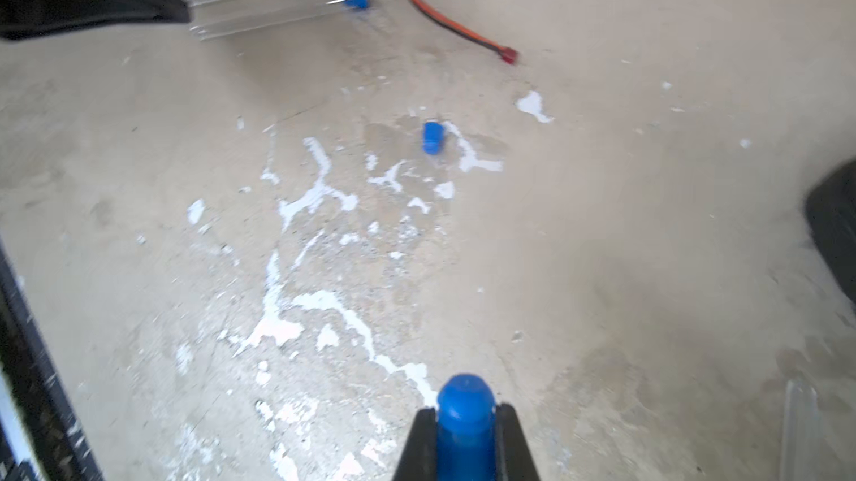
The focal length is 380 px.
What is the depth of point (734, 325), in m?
0.252
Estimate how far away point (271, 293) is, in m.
0.270
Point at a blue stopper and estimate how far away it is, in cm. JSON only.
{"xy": [465, 440], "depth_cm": 8.4}
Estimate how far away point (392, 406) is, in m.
0.245
